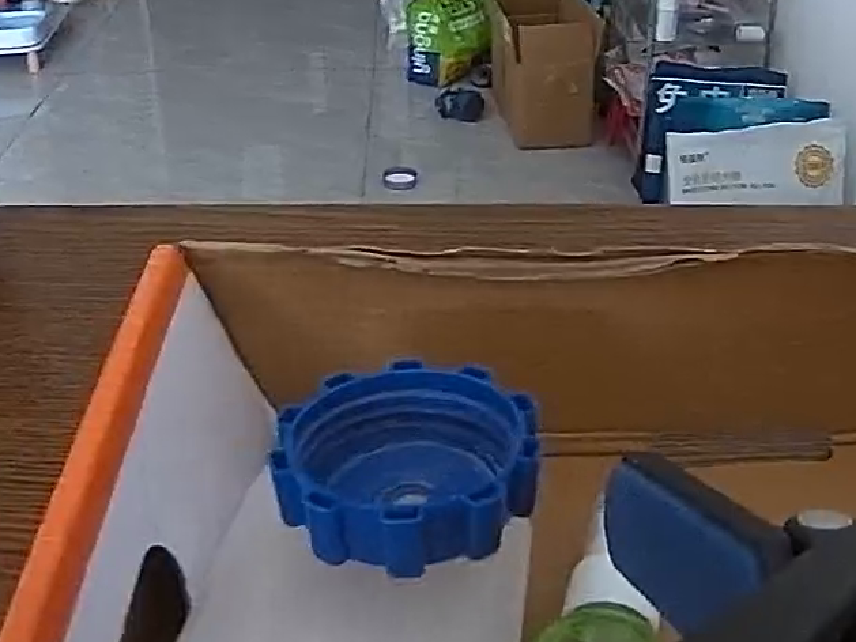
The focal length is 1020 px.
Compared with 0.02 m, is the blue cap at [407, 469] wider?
Yes

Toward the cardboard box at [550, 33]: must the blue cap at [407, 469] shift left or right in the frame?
Right

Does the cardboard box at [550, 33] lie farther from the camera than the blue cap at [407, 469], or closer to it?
Farther

